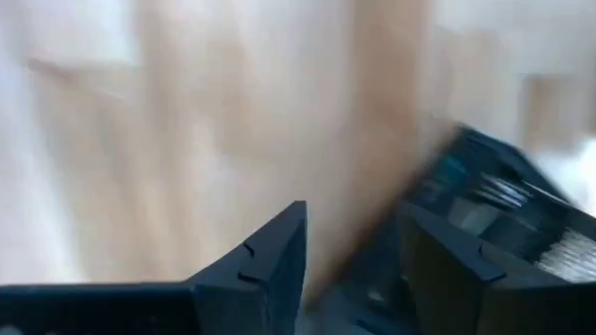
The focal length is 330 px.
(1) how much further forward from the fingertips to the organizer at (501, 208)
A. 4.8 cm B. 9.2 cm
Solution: A. 4.8 cm
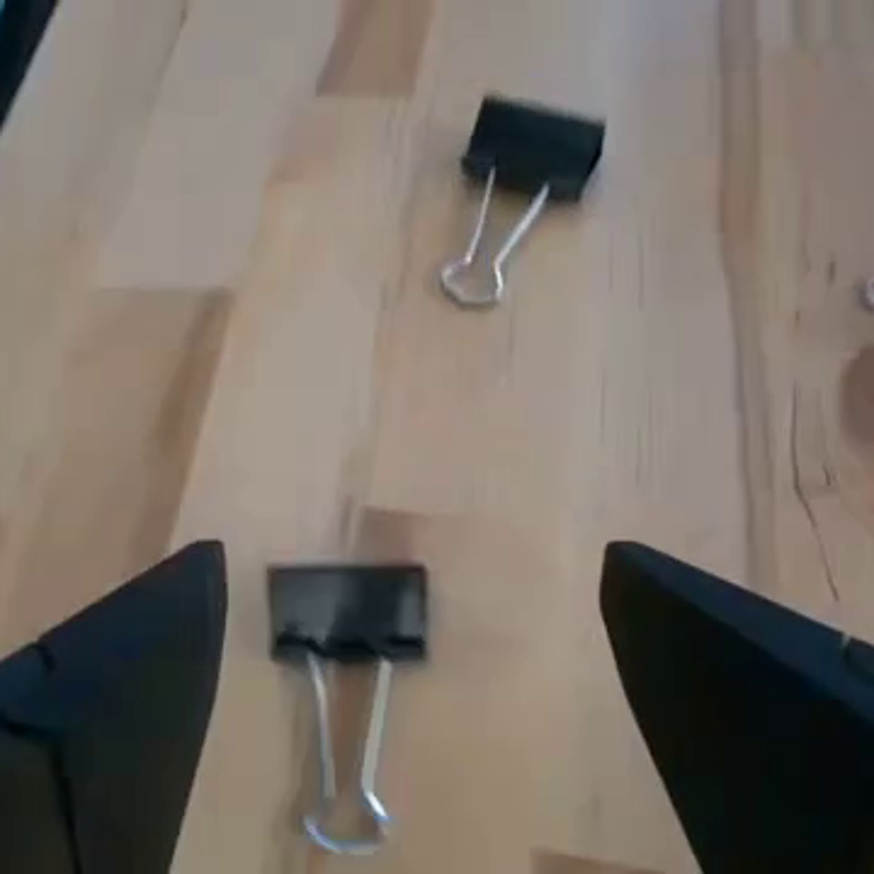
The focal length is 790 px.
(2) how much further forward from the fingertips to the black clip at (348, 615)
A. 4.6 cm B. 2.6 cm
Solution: A. 4.6 cm
